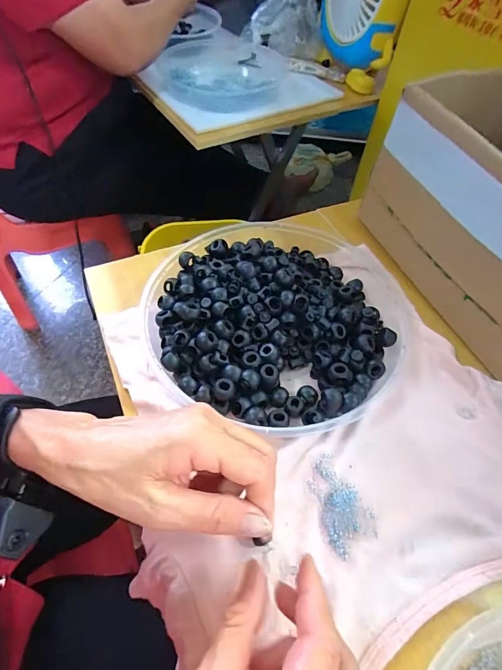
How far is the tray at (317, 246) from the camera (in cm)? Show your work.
Edges: (143, 329), (403, 330)
Real size ≈ 24.8 cm
Size in pixels = √((403 - 143)² + (330 - 329)²) = 260 px
Focal length ≈ 360 px
Depth = focal length × real size / size in pixels = 360 × 24.8 / 260 = 34.3 cm
